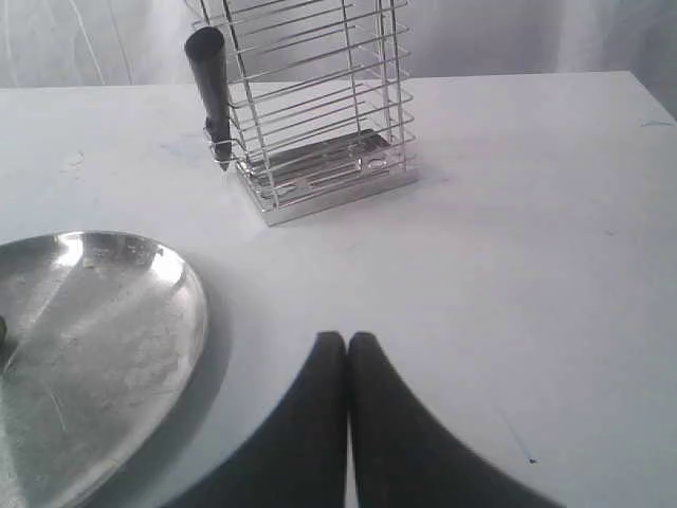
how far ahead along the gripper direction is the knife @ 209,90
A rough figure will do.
approximately 29 centimeters

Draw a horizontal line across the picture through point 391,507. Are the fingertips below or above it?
above

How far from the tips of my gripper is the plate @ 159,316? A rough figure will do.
approximately 26 centimeters

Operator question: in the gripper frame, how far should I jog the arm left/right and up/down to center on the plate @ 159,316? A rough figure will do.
left by 12 centimeters / down by 10 centimeters

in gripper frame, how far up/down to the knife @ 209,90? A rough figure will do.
up by 4 centimeters

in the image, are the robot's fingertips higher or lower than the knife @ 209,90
lower

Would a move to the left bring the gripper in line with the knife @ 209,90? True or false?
true

